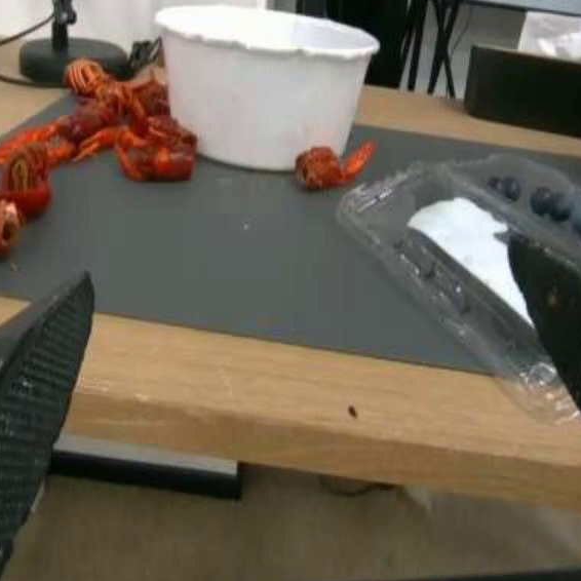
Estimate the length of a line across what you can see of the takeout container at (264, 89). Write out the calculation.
Real span ≈ 17.7 cm
Edges: (168, 77), (356, 102)
Apparent span = sqrt((356 - 168)^2 + (102 - 77)^2) = 190 px
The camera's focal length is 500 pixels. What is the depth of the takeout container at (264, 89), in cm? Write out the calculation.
Distance = focal length * real span / apparent span = 500 * 17.7 / 190 = 46.6 cm
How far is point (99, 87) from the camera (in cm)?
59.4
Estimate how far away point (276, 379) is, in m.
0.25
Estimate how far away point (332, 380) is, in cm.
25.7
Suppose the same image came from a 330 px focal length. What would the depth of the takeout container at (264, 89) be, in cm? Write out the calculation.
Distance = focal length * real span / apparent span = 330 * 17.7 / 190 = 30.7 cm
